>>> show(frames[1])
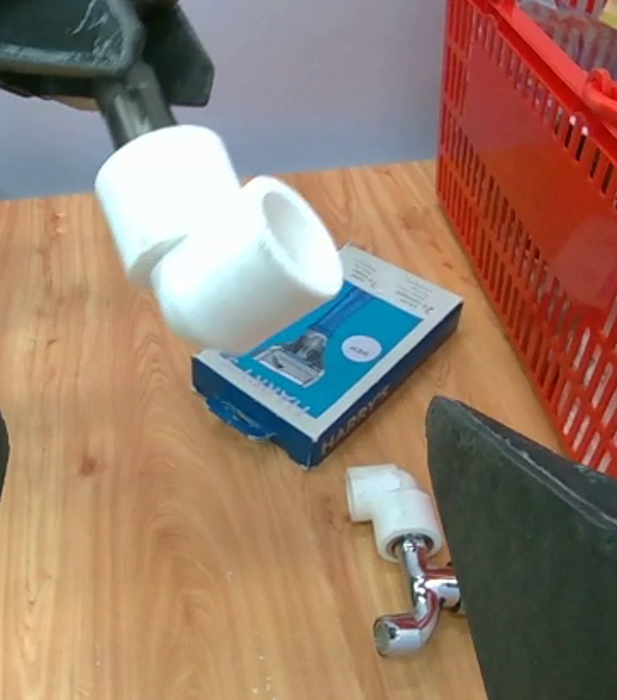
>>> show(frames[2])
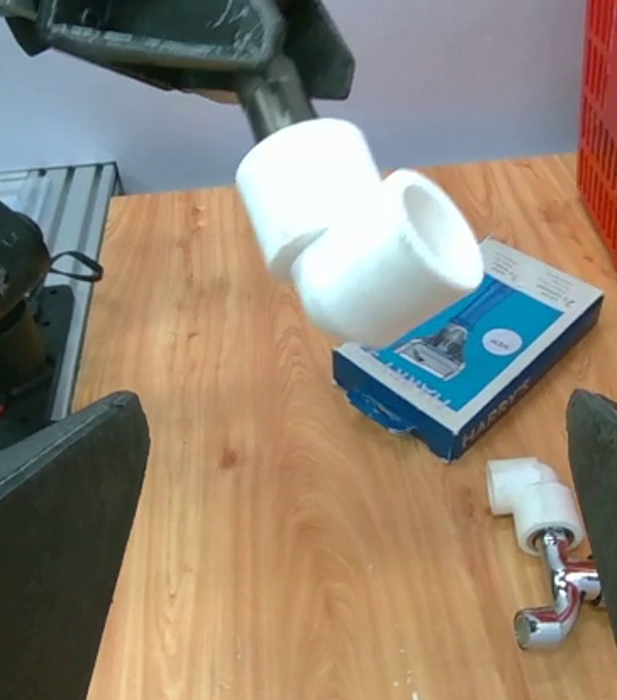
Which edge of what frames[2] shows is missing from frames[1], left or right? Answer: Left
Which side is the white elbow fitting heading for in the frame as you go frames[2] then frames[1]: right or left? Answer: Left
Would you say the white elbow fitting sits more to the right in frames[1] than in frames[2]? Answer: No
